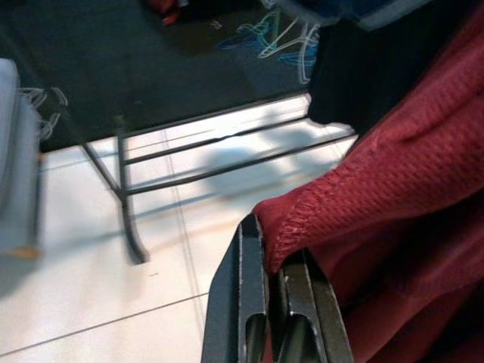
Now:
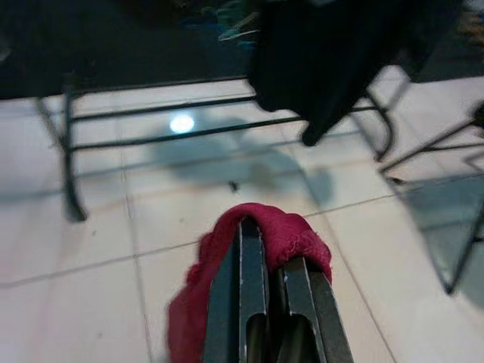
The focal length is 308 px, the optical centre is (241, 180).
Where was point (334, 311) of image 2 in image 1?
on the gripper
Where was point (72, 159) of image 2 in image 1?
[128, 201]
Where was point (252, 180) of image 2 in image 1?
hidden
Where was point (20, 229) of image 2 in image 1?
[87, 274]
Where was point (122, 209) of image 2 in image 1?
[179, 248]
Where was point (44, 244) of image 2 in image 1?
[110, 288]
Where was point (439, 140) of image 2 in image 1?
out of view
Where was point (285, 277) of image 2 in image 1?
on the gripper
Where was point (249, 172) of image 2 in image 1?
hidden
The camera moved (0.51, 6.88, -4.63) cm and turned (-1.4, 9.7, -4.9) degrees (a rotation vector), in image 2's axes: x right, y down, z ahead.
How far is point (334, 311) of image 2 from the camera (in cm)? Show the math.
Same point in image 1: it moves with the camera, so can't triangulate
Depth by eye ≈ 7.0 cm
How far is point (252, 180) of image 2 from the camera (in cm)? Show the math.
Same point in image 1: hidden, so can't triangulate
Depth by eye ≈ 103.6 cm
